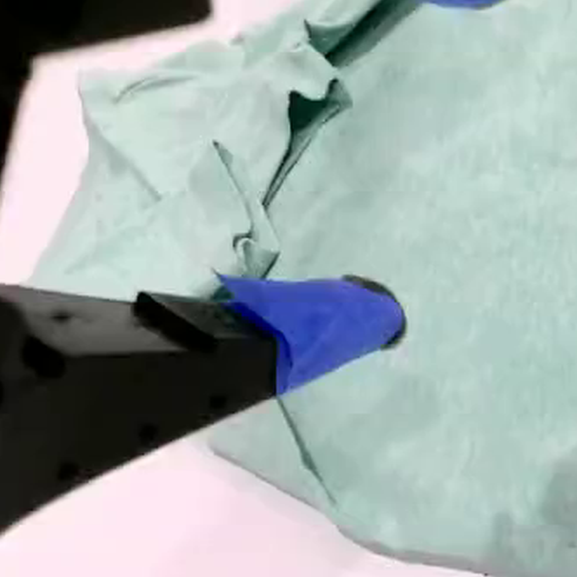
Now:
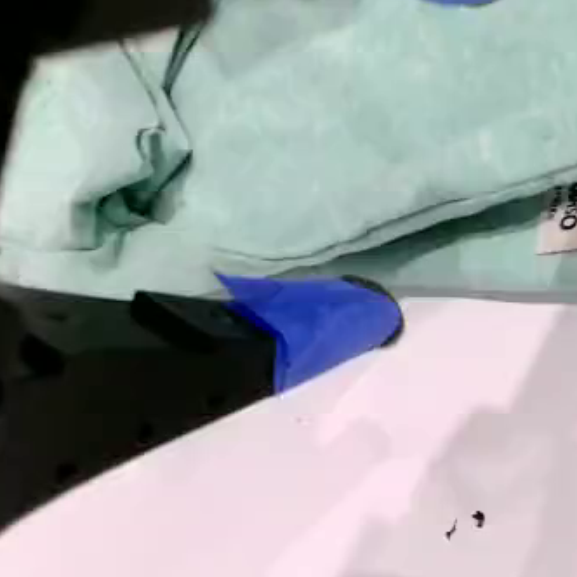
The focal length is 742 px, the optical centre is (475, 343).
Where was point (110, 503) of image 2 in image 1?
out of view
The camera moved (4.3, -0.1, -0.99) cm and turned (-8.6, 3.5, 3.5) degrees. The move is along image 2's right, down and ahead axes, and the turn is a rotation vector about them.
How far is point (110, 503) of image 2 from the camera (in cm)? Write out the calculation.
Same point in image 1: out of view, so can't triangulate
Depth ~ 22.0 cm
